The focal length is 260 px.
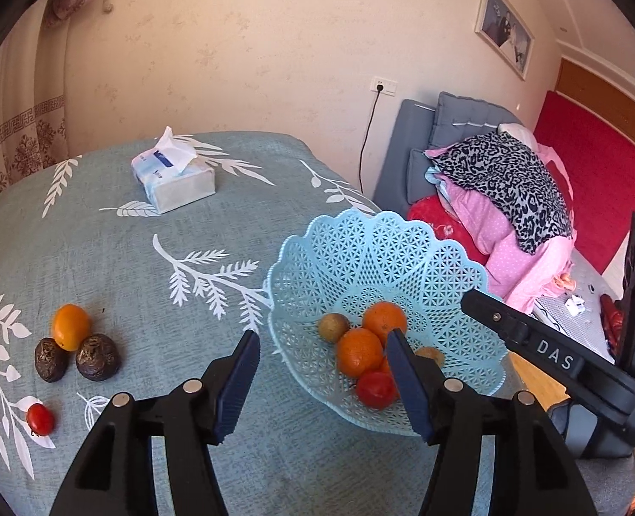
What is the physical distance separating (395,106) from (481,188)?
0.685 metres

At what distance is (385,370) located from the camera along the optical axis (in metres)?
0.176

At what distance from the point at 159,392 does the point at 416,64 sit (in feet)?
5.678

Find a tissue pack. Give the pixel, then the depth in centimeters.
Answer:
[172,183], 28.0 centimeters

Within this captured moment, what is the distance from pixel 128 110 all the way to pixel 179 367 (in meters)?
1.078

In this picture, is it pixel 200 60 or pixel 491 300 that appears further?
pixel 200 60

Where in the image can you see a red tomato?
(376, 389)

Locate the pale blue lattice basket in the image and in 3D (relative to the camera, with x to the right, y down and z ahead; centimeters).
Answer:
[368, 224], at (5.3, -3.6, 26.9)

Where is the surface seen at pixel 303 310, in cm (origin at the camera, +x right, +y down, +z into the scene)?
(-1.2, 4.5, 21.8)

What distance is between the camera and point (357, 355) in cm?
17.3

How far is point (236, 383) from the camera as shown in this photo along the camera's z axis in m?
0.080

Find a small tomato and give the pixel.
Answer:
(40,418)

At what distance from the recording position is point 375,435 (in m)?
0.159

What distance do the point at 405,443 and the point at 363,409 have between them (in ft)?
0.180

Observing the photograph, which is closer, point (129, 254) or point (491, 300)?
point (491, 300)

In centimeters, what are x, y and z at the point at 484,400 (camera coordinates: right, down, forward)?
(5.5, 4.6, 6.3)

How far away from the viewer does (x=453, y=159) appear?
1245 millimetres

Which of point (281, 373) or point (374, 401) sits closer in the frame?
point (374, 401)

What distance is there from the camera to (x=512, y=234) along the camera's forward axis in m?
0.914

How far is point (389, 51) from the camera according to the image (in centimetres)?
103.4

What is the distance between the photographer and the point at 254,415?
0.517 feet
